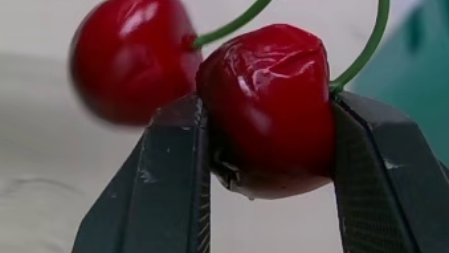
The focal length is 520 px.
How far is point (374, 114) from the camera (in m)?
0.083
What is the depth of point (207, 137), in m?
0.088
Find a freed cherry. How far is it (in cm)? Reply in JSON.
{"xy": [262, 85], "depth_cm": 8.6}
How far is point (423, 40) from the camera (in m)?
0.446
